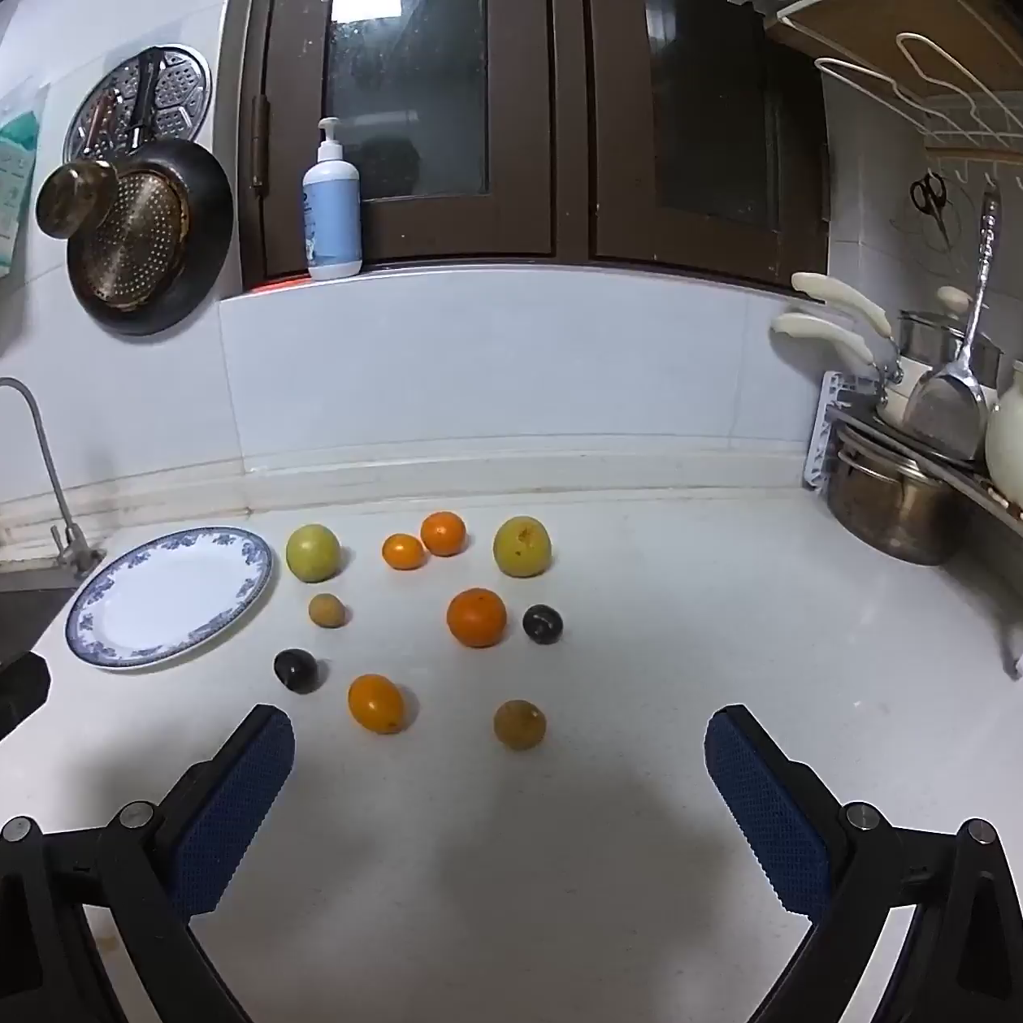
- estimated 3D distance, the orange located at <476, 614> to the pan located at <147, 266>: 473 mm
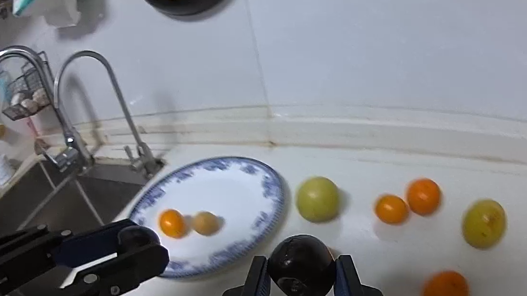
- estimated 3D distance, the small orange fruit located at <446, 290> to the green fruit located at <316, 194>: 159 mm
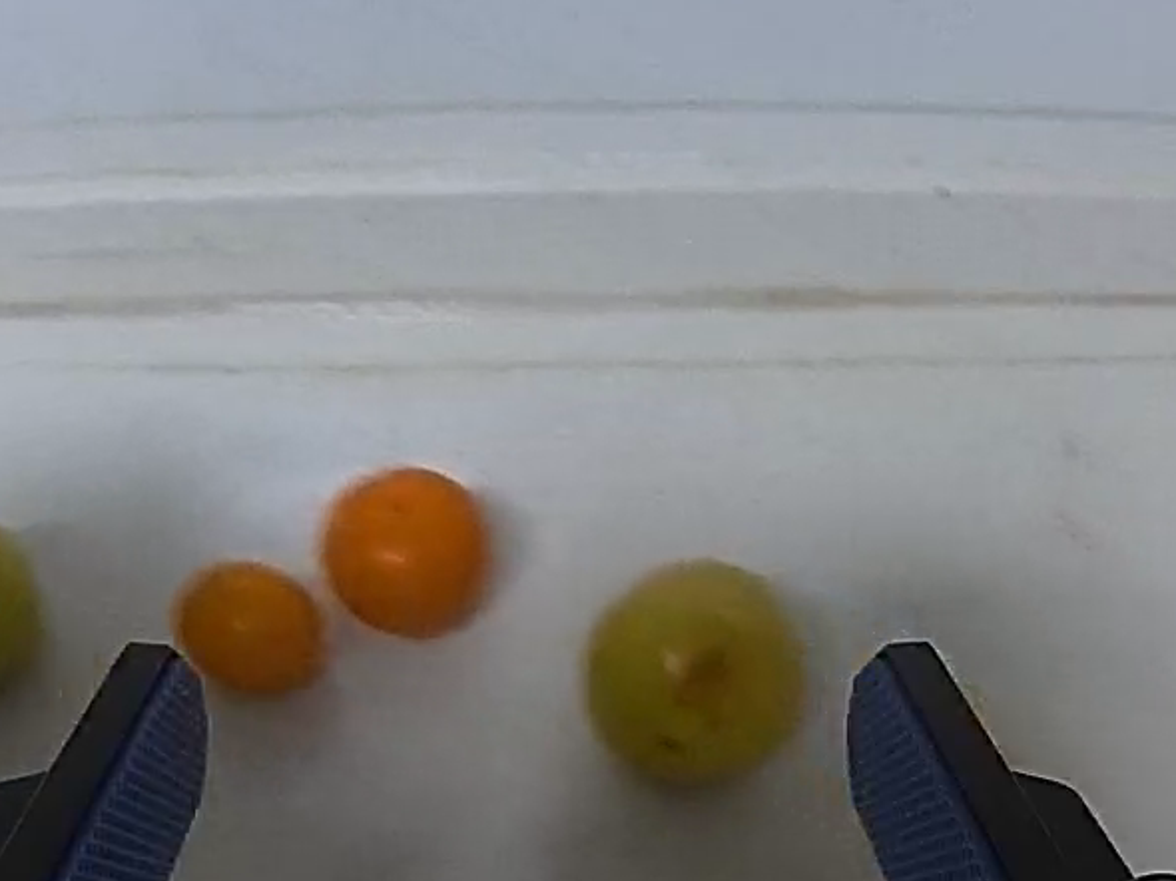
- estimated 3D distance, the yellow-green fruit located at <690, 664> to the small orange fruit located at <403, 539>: 76 mm
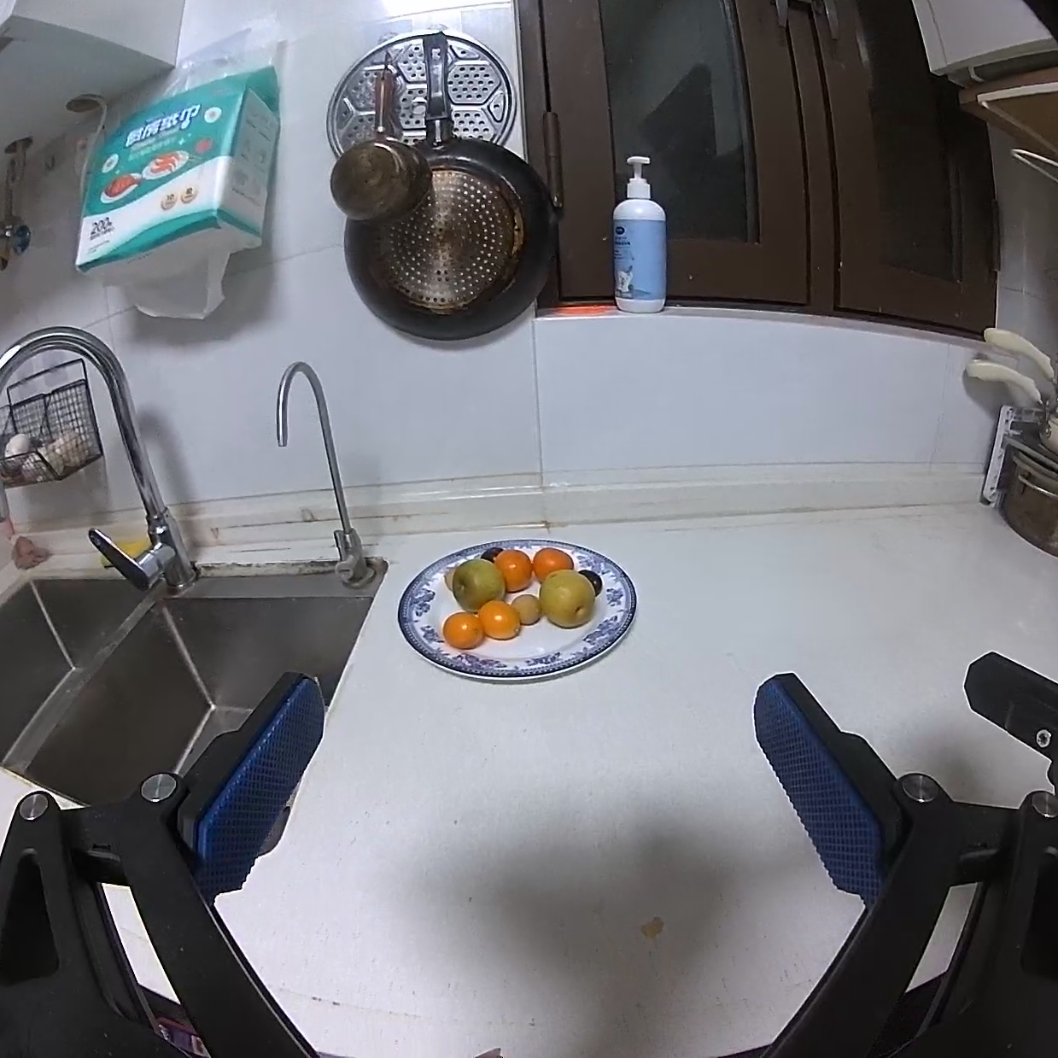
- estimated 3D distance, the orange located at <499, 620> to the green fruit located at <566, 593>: 61 mm
